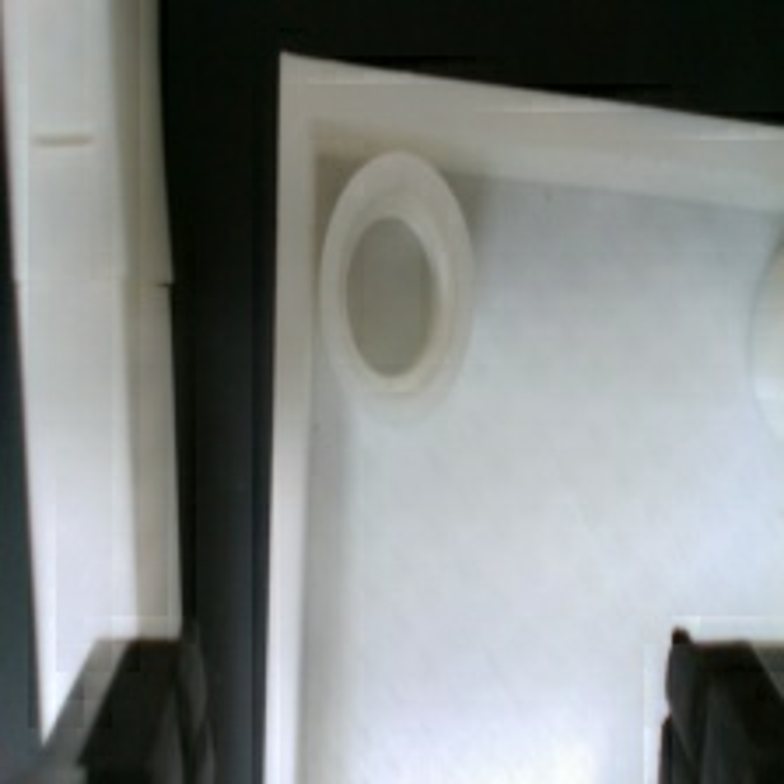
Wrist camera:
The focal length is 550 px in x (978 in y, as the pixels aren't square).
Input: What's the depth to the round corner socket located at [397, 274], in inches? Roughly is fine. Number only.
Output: 5
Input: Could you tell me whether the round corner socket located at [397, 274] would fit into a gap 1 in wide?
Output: no
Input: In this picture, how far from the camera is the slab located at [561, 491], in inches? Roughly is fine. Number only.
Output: 5
